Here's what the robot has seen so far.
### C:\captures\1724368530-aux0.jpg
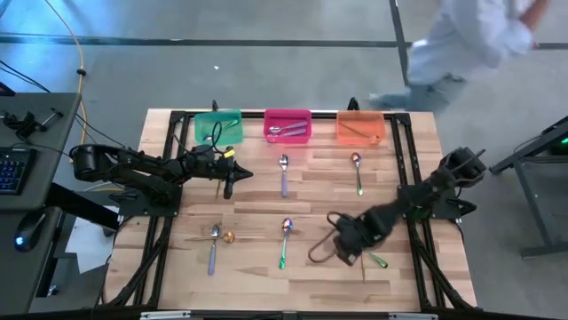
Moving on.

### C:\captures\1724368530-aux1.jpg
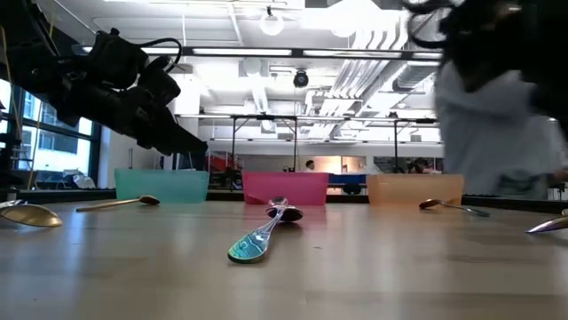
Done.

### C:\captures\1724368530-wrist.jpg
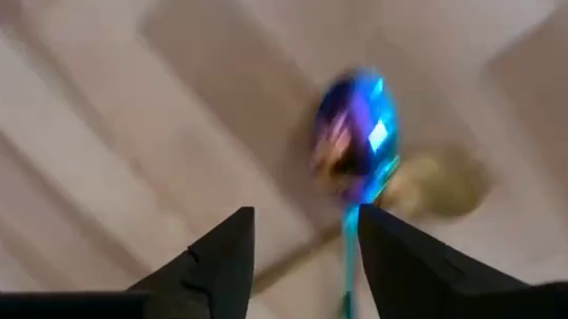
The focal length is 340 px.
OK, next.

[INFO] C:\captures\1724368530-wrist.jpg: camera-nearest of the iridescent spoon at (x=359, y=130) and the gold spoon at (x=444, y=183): the iridescent spoon
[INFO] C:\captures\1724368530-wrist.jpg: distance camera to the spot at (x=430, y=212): 0.16m
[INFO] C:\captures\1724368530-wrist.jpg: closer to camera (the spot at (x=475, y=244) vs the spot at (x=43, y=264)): the spot at (x=475, y=244)
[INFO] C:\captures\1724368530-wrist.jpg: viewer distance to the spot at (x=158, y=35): 0.14m
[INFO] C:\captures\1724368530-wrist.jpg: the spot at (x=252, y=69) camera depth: 0.15m
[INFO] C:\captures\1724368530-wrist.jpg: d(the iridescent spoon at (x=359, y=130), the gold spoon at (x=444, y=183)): 0.05m
